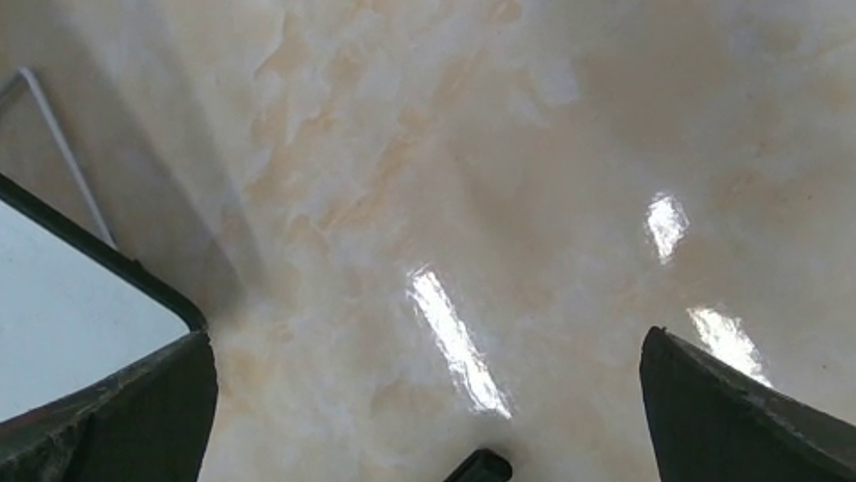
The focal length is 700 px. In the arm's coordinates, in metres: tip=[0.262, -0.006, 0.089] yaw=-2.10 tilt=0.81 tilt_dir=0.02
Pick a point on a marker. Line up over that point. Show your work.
Marker: pixel (482, 472)
Spot straight below the gripper: (557, 269)
Error right in the image ≈ -0.021 m
Error up in the image ≈ -0.073 m
Image right, in the arm's axes = (cos(yaw), sin(yaw)) = (cos(-2.10), sin(-2.10)) = (-0.505, -0.863)
Image up, in the arm's axes = (-sin(yaw), cos(yaw)) = (0.863, -0.505)
Move = error right × image right + error up × image up = -0.021 × (-0.505, -0.863) + (-0.073) × (0.863, -0.505) = (-0.052, 0.055) m
Target = tip + move = (0.262, -0.006) + (-0.052, 0.055) = (0.210, 0.049) m
Distance to move = √((-0.052)² + 0.055²) = 0.076 m
Lined up already (within 0.02 m)? 0.076 ≥ 0.02, so no
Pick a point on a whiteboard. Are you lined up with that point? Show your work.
Whiteboard: pixel (2, 319)
Spot straight below the gripper: (557, 269)
Error right in the image ≈ -0.195 m
Error up in the image ≈ -0.032 m
Image right, in the arm's axes = (cos(yaw), sin(yaw)) = (cos(-2.10), sin(-2.10)) = (-0.505, -0.863)
Image up, in the arm's axes = (-sin(yaw), cos(yaw)) = (0.863, -0.505)
Move = error right × image right + error up × image up = -0.195 × (-0.505, -0.863) + (-0.032) × (0.863, -0.505) = (0.071, 0.184) m
Target = tip + move = (0.262, -0.006) + (0.071, 0.184) = (0.333, 0.178) m
Distance to move = √(0.071² + 0.184²) = 0.197 m
Lined up (within 0.02 m)? 0.197 ≥ 0.02, so no
